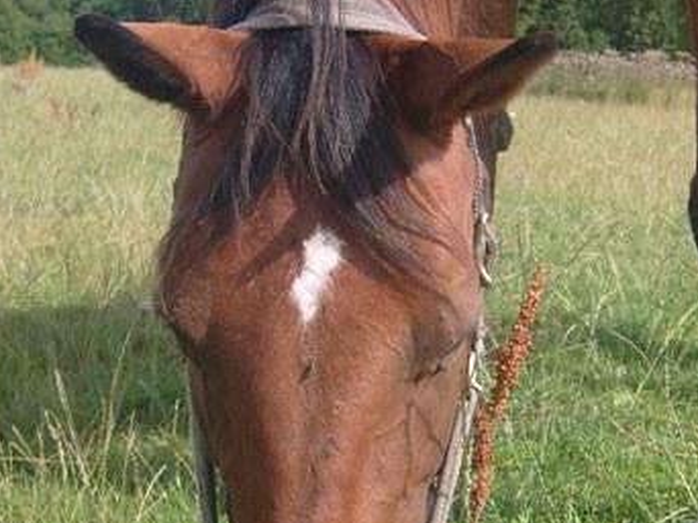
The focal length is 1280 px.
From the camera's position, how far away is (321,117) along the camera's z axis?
1.79 meters

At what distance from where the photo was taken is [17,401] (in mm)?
4116

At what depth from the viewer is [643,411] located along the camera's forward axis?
3.93m

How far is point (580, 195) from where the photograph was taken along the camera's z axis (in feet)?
28.1

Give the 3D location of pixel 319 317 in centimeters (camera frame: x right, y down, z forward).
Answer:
(-4, 8, 174)

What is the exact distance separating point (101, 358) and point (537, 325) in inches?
66.8

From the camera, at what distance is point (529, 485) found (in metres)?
3.29

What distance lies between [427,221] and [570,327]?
3025 mm

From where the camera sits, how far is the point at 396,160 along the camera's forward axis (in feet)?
6.05

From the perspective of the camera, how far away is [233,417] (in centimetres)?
176

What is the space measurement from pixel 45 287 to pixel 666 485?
10.1ft

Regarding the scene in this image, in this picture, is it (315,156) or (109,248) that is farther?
(109,248)

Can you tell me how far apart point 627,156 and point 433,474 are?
9.20 metres

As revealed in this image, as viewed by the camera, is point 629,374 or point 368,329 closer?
point 368,329

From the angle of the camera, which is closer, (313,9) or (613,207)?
(313,9)

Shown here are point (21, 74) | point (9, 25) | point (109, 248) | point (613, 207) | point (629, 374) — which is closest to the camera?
point (629, 374)

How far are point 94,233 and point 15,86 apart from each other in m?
10.0

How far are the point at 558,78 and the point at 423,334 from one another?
56.4 feet

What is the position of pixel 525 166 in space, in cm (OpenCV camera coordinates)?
(139, -74, 1005)

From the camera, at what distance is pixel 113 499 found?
323cm

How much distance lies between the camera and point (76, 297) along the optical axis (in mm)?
5339

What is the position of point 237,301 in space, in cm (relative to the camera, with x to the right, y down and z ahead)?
(-15, 5, 176)

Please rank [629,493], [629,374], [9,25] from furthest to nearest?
[9,25] → [629,374] → [629,493]
